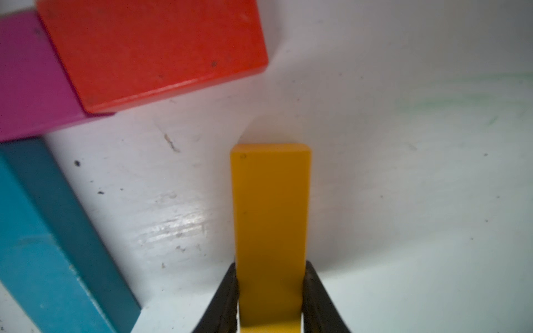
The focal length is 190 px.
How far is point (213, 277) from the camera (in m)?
0.096
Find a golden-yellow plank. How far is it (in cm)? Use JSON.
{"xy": [263, 313], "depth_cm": 7.8}
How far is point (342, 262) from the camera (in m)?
0.098
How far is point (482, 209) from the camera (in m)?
0.094
